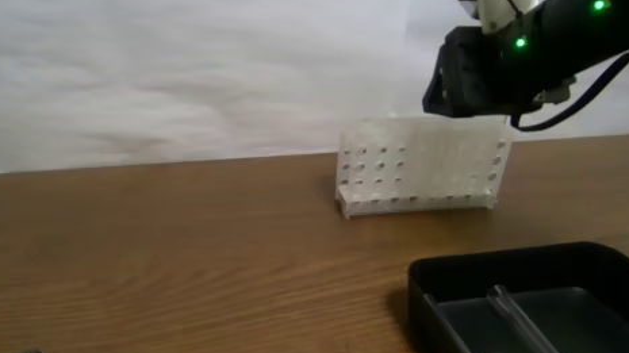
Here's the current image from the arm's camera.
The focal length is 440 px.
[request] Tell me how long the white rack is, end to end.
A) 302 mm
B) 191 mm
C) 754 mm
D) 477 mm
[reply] B)
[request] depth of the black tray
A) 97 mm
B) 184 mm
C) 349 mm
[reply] C)
